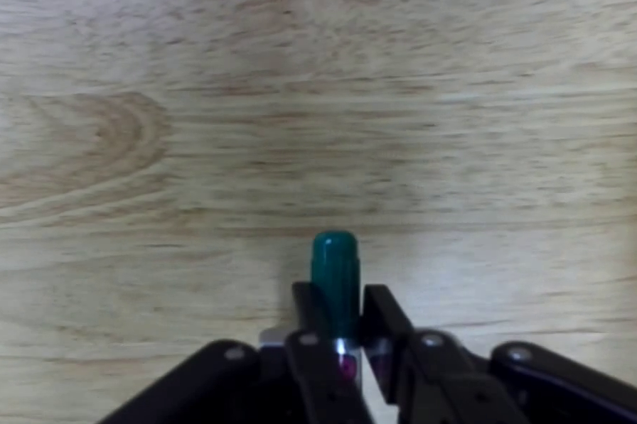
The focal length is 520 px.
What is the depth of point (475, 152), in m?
0.196
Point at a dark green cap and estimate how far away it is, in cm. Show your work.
Position in the image: (336, 263)
Endpoints: (335, 231), (335, 337)
Apparent size = 337 - 231 = 106 px
Real size ≈ 3.5 cm
Distance from the camera = focal length × real size / apparent size = 520 × 3.5 / 106 = 17.2 cm
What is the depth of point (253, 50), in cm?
19.4
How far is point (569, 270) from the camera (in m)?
0.203
